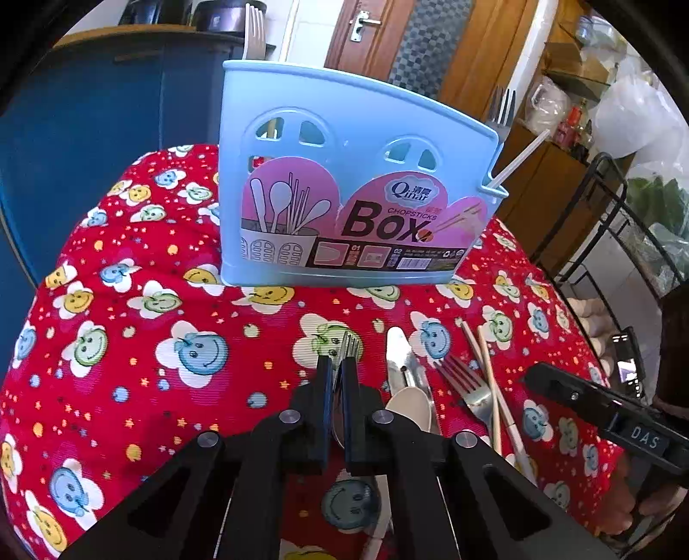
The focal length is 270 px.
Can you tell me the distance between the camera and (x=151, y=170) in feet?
0.800

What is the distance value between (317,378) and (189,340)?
74 millimetres

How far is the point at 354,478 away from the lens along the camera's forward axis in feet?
0.349

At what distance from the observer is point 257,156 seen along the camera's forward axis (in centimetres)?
10.8

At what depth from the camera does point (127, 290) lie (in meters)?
0.142

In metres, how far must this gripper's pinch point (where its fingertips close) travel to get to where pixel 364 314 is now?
0.041

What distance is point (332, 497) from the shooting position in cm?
9.8

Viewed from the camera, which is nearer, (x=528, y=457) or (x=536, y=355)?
(x=528, y=457)

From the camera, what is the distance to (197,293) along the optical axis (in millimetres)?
157

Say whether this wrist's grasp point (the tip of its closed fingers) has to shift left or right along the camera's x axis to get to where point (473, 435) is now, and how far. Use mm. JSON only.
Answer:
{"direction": "right", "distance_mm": 40}

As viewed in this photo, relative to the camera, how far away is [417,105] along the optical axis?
0.094 m

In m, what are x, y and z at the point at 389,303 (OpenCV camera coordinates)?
(0.033, 0.005, 0.173)

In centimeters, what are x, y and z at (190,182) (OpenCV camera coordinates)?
(-16.4, -12.5, 24.0)

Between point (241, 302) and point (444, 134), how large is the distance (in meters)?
0.146

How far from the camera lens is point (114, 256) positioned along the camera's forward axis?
0.510 feet

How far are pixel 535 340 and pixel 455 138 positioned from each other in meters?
0.199

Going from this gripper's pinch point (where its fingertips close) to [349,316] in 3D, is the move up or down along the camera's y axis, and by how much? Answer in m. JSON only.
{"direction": "up", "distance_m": 0.022}

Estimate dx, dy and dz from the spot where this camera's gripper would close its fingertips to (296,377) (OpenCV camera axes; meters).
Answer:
(-0.022, 0.007, 0.002)

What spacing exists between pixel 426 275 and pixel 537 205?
0.905 metres

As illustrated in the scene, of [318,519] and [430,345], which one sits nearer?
[318,519]

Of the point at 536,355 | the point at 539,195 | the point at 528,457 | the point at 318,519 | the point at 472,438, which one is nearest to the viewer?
the point at 472,438

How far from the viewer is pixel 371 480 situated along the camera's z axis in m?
0.107

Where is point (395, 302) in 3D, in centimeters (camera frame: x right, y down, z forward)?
(3.8, 0.4, 17.6)

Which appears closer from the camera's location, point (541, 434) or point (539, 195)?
point (541, 434)

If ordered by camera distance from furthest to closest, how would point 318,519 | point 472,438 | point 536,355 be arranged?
point 536,355
point 318,519
point 472,438

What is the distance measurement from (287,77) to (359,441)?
0.134 m

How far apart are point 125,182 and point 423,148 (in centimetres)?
32.7
